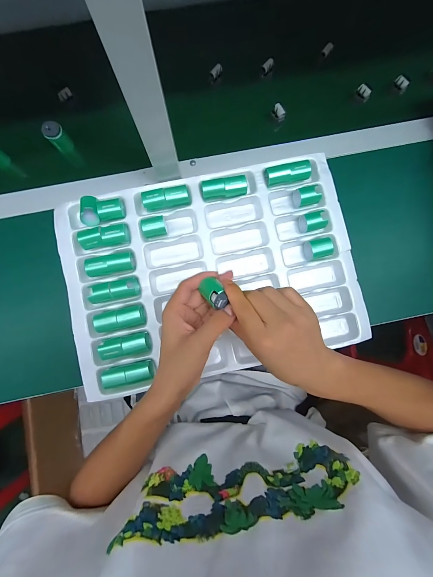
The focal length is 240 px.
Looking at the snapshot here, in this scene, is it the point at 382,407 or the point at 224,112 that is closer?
the point at 382,407

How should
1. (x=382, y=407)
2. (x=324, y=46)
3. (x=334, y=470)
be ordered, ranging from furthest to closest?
(x=324, y=46), (x=382, y=407), (x=334, y=470)

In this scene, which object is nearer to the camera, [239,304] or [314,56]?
[239,304]

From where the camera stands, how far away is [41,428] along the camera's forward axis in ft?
2.41

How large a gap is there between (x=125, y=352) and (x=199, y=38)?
51.5 cm

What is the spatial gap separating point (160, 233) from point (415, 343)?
0.78 meters

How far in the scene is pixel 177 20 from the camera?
37.6 centimetres

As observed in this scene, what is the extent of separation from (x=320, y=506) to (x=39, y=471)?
0.85 meters

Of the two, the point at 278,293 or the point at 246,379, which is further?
the point at 246,379

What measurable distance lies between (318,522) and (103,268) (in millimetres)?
383

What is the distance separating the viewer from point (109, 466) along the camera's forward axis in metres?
0.30

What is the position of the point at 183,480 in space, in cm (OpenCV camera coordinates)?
(-3.7, 21.4, 27.3)

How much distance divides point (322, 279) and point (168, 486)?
362mm

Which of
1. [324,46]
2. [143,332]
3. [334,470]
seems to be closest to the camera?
[334,470]

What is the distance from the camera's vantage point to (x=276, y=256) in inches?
15.42

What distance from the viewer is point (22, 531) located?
26.6 centimetres

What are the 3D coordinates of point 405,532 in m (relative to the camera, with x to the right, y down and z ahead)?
(0.153, 0.197, 0.197)

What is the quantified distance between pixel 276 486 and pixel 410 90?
25.61 inches

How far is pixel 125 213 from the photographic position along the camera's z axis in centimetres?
39.2

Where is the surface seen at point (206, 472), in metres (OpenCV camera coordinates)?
(-0.012, 0.218, 0.290)

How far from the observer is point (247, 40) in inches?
16.05

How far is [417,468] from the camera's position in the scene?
27.3 cm

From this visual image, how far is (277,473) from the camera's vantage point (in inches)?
10.95
